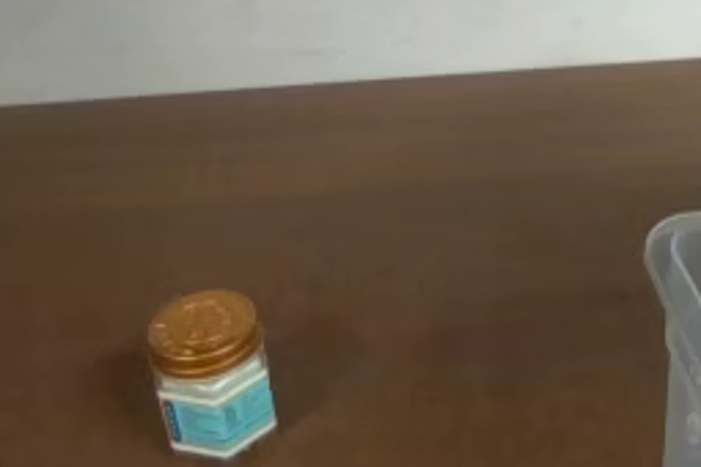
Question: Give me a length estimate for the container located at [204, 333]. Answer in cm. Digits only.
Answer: 6.0

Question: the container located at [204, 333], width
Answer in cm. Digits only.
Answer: 3.7

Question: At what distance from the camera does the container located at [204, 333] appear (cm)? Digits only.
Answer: 30.8

